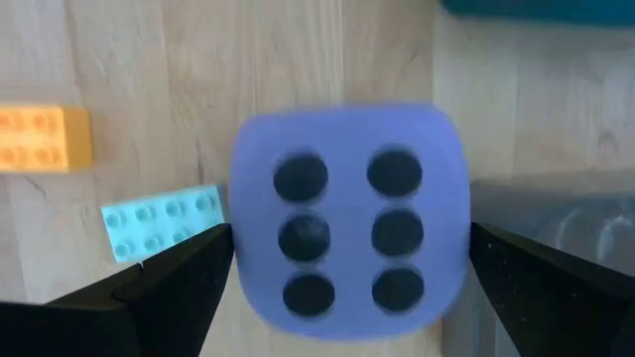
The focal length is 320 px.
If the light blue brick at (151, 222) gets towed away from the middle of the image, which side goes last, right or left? Right.
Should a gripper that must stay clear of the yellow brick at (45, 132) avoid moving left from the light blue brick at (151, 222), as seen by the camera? Yes.
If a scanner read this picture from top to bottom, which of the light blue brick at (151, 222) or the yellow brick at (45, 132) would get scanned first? The yellow brick.
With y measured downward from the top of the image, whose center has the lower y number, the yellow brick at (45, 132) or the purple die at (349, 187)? The yellow brick.
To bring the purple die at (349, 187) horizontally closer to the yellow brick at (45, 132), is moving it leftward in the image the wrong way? No.
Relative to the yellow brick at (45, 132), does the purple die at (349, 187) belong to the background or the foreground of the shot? The foreground.
